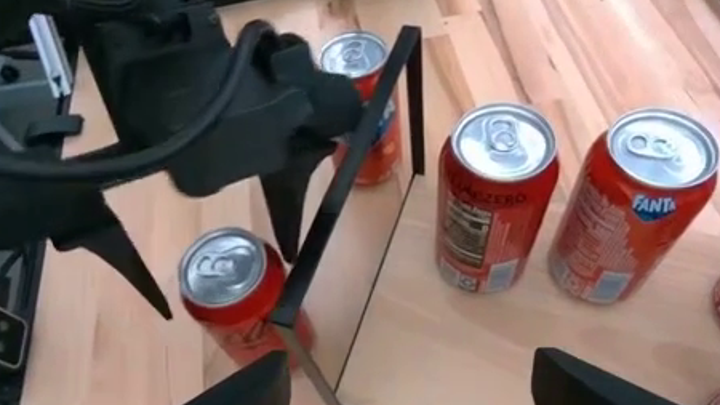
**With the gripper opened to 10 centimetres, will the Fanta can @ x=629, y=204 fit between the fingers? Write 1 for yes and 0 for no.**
1

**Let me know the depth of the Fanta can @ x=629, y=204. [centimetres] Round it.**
27 centimetres

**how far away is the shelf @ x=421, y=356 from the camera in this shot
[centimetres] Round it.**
35 centimetres

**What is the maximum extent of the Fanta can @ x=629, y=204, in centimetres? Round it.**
13 centimetres

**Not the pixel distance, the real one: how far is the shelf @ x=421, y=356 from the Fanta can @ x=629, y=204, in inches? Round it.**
6 inches

